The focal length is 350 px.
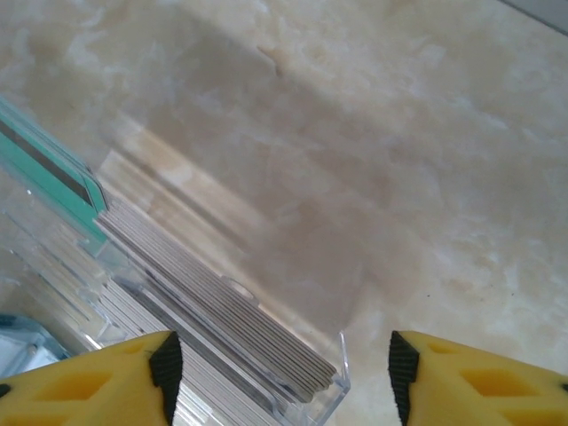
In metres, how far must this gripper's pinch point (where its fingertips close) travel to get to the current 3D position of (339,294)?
0.121

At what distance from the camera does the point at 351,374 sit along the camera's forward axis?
0.202m

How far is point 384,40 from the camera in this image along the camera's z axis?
22.9cm

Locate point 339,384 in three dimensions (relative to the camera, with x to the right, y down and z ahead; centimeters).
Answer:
(3.2, 9.8, 20.2)

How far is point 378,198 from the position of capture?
0.215 metres

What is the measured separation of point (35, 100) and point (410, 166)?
275 mm

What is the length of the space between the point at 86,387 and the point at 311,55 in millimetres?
225

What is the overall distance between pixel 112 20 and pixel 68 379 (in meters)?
0.278

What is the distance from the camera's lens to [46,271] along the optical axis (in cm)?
23.9

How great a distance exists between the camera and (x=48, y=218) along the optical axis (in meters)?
0.245

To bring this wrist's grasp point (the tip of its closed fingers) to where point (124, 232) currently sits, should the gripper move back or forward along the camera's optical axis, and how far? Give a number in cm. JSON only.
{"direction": "forward", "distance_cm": 2.2}

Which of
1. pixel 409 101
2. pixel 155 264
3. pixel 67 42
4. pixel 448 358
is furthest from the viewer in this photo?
pixel 67 42

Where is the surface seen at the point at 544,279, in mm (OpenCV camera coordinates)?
(147, 35, 195)

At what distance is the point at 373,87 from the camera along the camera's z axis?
225 mm

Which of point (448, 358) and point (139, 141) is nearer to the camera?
point (448, 358)

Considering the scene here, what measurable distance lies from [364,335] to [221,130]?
0.159 meters

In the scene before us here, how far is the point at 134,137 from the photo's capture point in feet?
0.802

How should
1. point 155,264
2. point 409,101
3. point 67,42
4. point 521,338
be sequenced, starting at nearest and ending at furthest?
point 155,264
point 521,338
point 409,101
point 67,42

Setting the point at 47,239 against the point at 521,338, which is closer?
the point at 521,338

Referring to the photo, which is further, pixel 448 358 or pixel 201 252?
pixel 201 252

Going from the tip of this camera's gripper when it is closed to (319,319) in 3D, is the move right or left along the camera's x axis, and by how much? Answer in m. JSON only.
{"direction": "right", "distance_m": 0.021}

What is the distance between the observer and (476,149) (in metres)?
0.211

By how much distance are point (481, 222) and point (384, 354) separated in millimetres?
96

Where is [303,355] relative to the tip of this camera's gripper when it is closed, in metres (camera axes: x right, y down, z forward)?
(0.005, 0.004, 0.006)

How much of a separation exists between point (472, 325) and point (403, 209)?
7.6cm

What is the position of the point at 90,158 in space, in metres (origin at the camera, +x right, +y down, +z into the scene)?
(-0.138, -0.042, 0.247)

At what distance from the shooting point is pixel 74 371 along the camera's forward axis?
0.070 m
